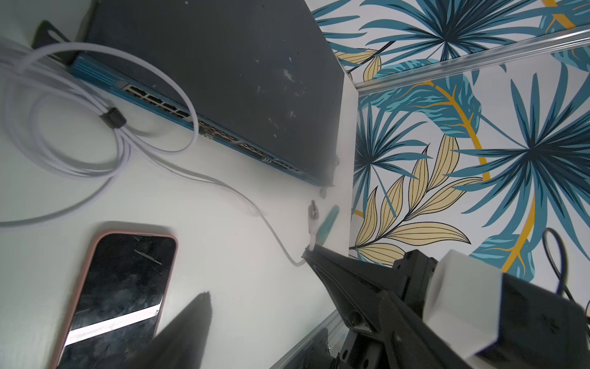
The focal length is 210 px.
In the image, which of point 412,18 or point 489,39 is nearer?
point 412,18

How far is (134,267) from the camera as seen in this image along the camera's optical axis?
0.666 feet

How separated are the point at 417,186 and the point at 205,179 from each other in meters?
0.653

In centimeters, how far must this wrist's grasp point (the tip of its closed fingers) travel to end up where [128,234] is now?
19.0

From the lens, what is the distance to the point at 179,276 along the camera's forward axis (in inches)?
9.81

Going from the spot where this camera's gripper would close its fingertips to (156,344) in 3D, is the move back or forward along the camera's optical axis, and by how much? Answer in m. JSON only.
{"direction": "back", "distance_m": 0.031}

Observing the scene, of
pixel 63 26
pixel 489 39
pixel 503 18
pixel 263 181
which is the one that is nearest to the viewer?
pixel 63 26

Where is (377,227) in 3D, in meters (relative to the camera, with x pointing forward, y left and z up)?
(0.727, -0.294, -0.146)

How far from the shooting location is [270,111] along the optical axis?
314 mm

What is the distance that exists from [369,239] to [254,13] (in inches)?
27.12

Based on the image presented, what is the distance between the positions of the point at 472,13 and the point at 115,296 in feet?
2.669

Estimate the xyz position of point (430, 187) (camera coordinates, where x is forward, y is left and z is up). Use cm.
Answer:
(65.1, -42.9, -1.1)

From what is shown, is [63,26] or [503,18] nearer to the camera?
[63,26]

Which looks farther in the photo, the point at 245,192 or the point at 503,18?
the point at 503,18

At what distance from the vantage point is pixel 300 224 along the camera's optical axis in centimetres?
46.7

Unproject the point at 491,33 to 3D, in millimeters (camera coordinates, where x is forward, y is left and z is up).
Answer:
(536, -515, 365)

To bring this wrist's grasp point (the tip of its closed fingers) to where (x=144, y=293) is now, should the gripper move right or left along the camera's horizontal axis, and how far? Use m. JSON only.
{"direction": "left", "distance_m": 0.153}

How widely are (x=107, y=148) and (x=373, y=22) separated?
619 millimetres

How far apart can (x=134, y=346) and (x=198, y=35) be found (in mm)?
304

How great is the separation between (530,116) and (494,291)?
2.403 feet

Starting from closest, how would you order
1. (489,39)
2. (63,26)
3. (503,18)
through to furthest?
(63,26), (503,18), (489,39)

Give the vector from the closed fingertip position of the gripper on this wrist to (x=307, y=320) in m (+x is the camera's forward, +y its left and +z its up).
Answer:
(0.407, -0.033, -0.263)

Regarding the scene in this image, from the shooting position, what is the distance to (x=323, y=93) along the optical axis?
1.489 feet

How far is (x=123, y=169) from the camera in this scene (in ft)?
0.660

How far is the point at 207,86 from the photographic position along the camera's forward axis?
227 millimetres

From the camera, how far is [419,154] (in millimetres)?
678

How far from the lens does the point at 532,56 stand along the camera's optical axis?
0.552 meters
